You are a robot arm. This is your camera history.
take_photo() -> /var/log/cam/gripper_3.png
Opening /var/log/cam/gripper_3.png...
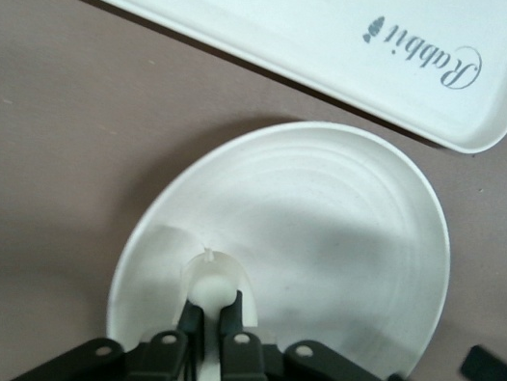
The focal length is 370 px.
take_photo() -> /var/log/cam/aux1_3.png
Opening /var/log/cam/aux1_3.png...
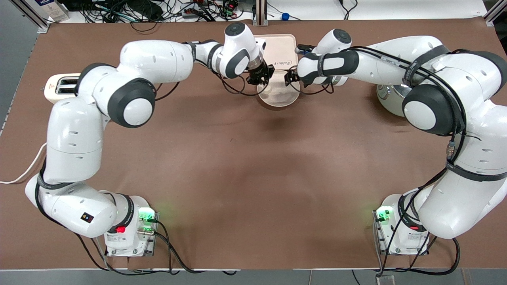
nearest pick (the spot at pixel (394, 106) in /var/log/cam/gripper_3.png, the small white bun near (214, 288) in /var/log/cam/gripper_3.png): the small white bun near (214, 288) in /var/log/cam/gripper_3.png
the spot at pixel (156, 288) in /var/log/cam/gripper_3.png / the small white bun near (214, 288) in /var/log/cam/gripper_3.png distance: 0.061 m
